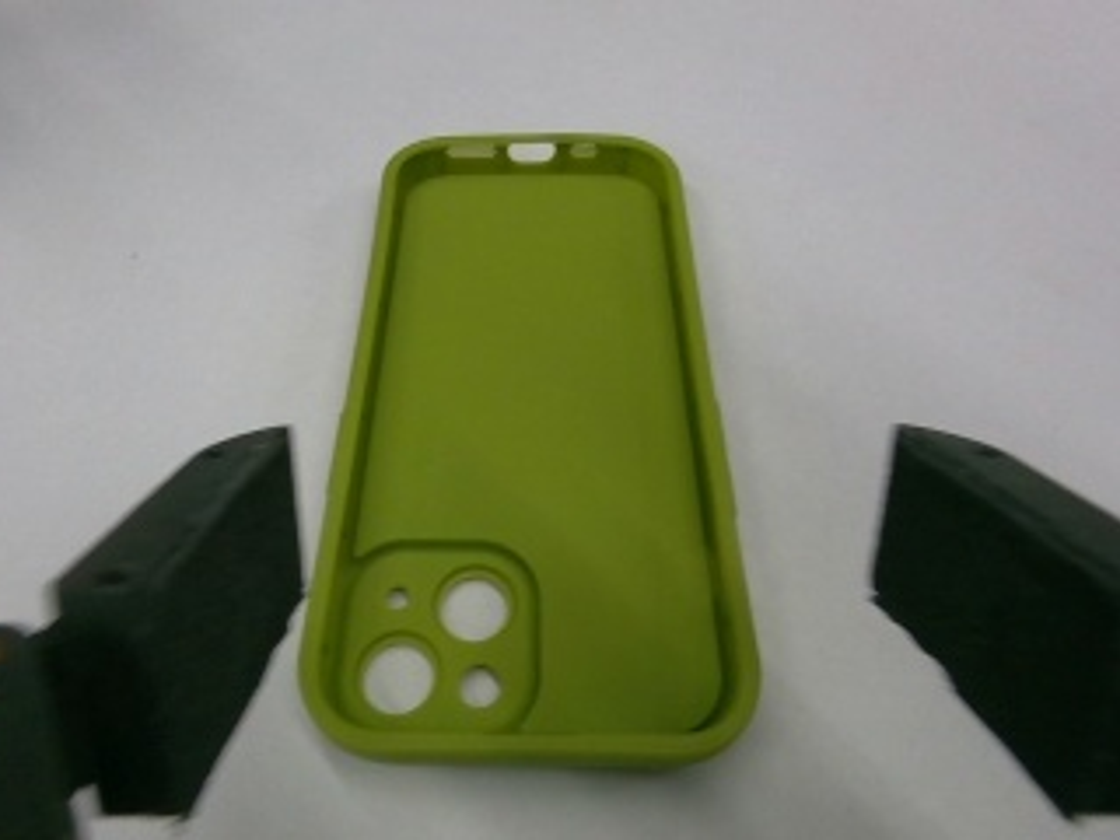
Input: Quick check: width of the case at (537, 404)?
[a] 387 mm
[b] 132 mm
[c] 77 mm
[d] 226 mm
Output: [c] 77 mm
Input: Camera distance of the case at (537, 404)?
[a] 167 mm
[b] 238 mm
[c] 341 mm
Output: [a] 167 mm
